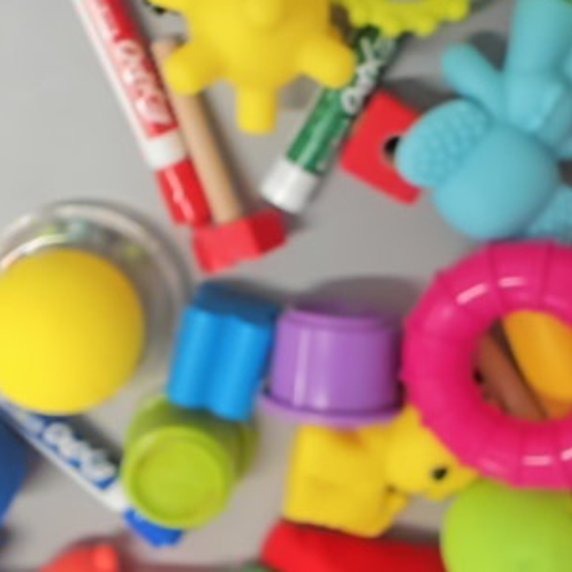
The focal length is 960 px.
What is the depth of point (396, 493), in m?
0.41
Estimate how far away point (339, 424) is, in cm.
35.9
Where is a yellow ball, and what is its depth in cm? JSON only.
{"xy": [59, 325], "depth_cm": 34.8}
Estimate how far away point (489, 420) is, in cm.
36.0
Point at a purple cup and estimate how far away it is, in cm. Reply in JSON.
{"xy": [335, 373], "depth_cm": 36.0}
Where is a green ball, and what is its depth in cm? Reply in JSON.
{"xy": [515, 544], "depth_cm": 37.3}
